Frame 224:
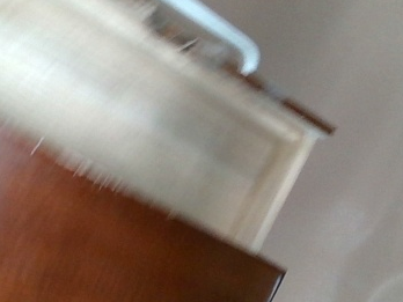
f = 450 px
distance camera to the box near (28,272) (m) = 0.29
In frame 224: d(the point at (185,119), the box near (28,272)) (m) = 0.20
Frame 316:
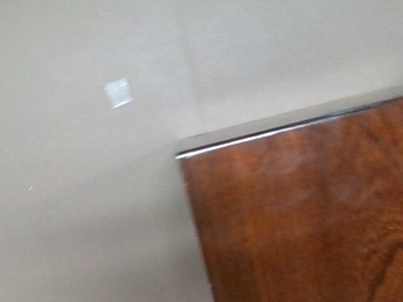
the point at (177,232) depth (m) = 0.57
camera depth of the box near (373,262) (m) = 0.37
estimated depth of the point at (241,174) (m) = 0.36
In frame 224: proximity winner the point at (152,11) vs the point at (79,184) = point at (79,184)
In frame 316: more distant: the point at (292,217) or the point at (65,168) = point at (65,168)
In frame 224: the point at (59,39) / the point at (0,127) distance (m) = 0.13
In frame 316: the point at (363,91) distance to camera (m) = 0.57
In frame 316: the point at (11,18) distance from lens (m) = 0.55
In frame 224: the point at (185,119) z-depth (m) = 0.43
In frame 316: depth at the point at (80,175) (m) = 0.56
